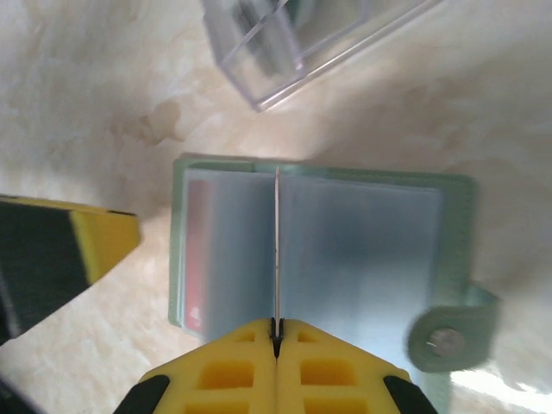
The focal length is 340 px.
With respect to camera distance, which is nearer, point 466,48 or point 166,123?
point 466,48

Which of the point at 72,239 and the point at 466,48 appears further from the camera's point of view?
the point at 72,239

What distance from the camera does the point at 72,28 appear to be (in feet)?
0.877

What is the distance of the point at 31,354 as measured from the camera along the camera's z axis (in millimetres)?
350

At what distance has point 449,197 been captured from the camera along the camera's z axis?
0.415 feet

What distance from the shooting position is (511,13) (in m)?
0.116

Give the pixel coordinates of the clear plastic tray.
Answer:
(259, 78)

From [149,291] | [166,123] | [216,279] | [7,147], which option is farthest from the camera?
[7,147]

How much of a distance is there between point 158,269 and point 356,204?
14.9 centimetres

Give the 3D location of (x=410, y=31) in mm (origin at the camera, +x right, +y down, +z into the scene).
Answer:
(53, -71, 134)

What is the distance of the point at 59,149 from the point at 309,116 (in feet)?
0.793

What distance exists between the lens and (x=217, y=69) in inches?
7.42

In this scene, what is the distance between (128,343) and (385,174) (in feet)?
0.736

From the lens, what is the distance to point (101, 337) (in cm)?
27.4

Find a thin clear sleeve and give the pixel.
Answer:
(277, 250)

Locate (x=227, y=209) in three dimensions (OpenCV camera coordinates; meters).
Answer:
(-0.025, -0.001, 0.174)

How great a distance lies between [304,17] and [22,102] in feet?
1.010

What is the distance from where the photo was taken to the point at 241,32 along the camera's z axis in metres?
0.120

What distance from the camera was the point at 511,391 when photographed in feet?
0.403
